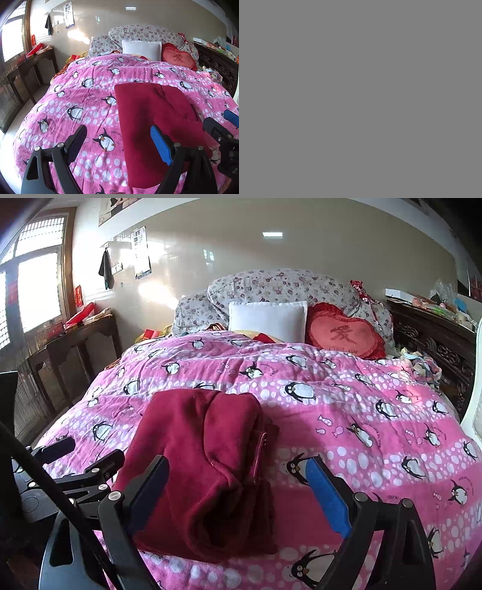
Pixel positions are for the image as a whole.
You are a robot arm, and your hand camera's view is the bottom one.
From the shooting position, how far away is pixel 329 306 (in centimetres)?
77.3

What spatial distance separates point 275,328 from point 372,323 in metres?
0.570

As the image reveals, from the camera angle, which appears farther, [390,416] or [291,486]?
[390,416]

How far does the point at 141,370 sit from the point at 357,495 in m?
0.468

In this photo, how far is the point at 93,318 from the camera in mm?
1236

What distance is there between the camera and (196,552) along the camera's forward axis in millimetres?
94

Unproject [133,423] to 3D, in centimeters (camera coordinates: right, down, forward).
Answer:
(-20.8, 3.4, 32.6)

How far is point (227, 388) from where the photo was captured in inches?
14.29

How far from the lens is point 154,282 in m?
1.193

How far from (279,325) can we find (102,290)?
6.201 ft

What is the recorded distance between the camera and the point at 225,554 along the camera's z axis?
102 millimetres

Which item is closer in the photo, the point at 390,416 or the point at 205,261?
the point at 390,416

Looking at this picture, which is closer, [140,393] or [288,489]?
[288,489]

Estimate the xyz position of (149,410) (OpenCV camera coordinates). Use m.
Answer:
(-0.138, 0.007, 0.265)

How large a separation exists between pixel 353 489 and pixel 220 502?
0.554 ft

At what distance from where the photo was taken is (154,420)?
23.9cm

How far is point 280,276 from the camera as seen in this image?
2.625ft

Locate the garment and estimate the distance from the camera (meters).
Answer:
[199, 457], 0.178 meters
